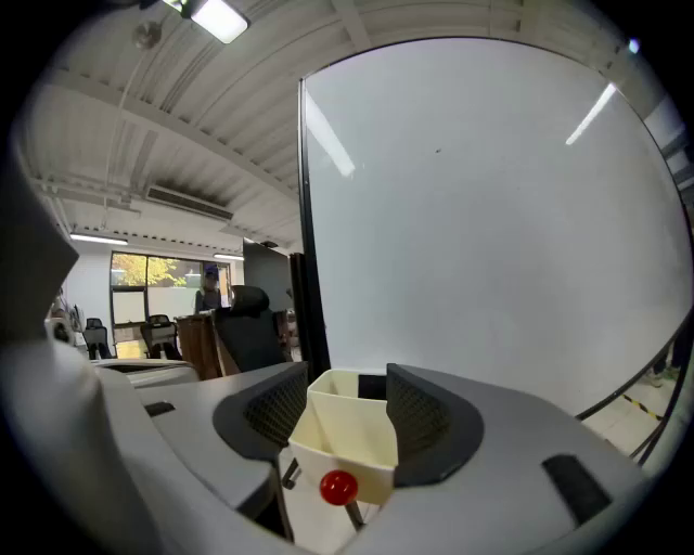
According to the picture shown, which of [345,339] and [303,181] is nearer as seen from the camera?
[345,339]

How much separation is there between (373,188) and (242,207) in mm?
3466

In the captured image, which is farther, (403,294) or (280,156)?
(280,156)

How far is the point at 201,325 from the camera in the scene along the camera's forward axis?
1094mm

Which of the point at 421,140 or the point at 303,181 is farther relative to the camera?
the point at 303,181

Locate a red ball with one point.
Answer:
(337,488)

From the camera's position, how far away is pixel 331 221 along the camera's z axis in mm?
210

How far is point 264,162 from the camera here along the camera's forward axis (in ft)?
6.584

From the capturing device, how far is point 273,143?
5.726ft

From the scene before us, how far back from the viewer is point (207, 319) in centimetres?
115.5

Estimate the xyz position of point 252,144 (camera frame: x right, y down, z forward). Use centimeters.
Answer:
(-127.6, -174.3, 164.2)

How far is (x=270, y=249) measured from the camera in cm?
166.0

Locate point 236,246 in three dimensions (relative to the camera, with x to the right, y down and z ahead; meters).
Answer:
(-2.926, -0.770, 3.794)

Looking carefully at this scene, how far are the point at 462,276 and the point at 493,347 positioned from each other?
84 millimetres

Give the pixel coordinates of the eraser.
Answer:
(370, 386)

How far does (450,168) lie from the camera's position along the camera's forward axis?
15.6 cm

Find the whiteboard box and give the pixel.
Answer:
(347, 440)

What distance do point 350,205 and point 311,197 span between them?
66 mm

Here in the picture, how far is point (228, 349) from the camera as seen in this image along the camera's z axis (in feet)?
2.103

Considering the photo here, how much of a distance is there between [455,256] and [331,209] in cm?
16.3
